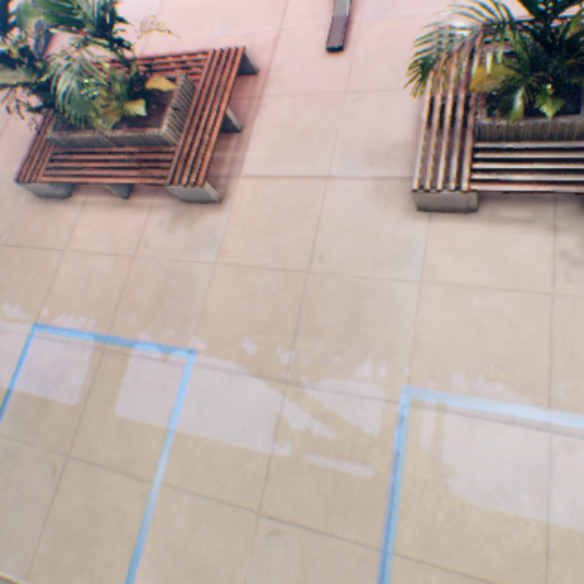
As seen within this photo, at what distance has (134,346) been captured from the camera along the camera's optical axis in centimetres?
727

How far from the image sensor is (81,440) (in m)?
7.09

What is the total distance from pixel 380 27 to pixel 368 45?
0.39m

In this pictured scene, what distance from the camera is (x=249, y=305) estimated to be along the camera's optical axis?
22.3ft

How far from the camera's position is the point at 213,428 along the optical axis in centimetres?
644

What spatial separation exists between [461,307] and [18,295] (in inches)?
285

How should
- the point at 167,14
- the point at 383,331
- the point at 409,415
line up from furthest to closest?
the point at 167,14, the point at 383,331, the point at 409,415

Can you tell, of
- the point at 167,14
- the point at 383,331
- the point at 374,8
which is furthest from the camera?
the point at 167,14

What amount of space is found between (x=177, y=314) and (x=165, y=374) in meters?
0.86

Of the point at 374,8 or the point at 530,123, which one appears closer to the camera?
the point at 530,123

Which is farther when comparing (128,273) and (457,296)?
(128,273)

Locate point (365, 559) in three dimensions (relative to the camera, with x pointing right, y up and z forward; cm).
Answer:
(79, -279, 539)

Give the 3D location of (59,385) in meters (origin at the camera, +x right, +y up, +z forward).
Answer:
(-3.49, -1.36, 7.53)

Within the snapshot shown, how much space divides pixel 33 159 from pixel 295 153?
482 centimetres

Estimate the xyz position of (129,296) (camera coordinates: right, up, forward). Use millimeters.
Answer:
(-2502, -33, 7580)

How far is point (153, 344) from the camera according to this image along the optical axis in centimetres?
715

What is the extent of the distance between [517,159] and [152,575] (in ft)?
21.5

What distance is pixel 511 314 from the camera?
554cm

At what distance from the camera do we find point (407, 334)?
19.4 feet

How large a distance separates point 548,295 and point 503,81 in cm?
245

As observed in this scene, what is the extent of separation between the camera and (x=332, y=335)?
20.4 ft

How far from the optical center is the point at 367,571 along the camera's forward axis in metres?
5.35

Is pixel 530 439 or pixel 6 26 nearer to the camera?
pixel 530 439
